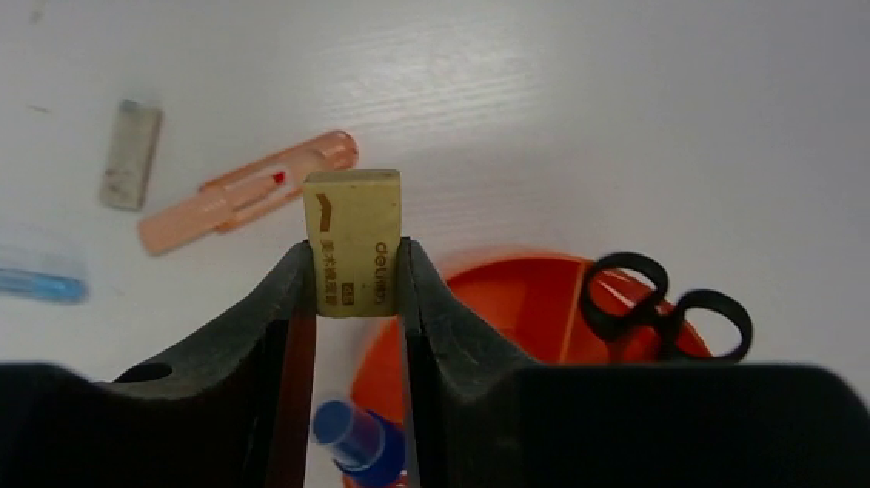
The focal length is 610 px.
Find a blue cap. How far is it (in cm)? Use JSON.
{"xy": [365, 445], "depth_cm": 19.3}
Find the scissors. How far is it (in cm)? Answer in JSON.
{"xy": [612, 327], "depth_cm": 23.2}
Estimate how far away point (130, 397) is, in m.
0.041
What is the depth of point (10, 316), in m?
0.312
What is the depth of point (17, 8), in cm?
31.9
